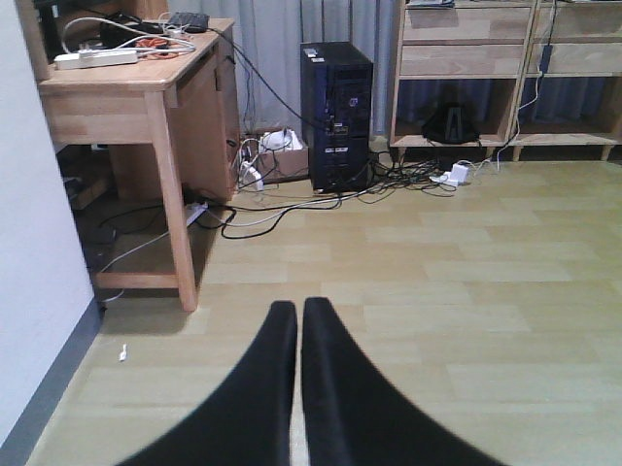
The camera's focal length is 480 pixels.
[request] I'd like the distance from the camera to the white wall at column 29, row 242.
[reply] Roughly 1.121 meters.
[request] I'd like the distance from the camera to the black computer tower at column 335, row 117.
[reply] Roughly 2.099 meters.
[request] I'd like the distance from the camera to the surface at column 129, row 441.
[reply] Roughly 1.139 meters.
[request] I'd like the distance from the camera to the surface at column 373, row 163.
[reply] Roughly 2.475 meters.
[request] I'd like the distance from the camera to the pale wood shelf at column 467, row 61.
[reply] Roughly 2.284 meters.
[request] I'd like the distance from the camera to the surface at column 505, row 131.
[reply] Roughly 2.483 meters.
